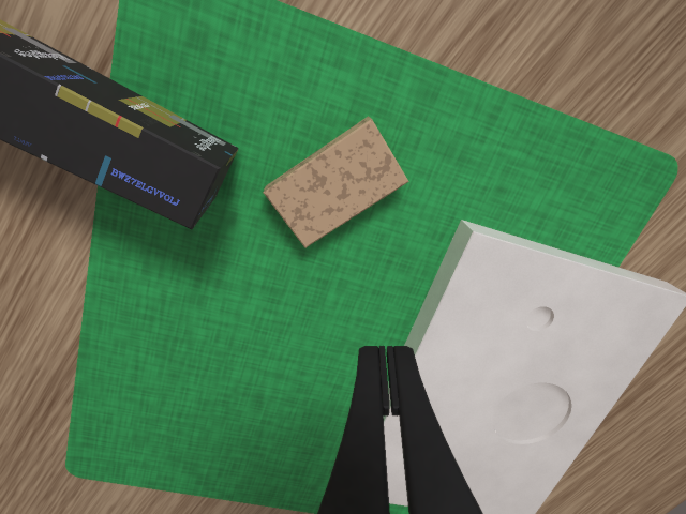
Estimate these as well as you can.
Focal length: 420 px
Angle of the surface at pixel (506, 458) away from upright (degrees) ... 90
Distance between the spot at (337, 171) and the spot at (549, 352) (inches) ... 6.5
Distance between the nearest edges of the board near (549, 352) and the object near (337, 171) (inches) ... 1.6
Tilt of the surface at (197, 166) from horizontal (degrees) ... 1
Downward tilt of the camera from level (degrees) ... 66
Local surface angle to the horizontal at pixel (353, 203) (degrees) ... 0
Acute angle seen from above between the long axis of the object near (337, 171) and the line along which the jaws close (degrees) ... 32
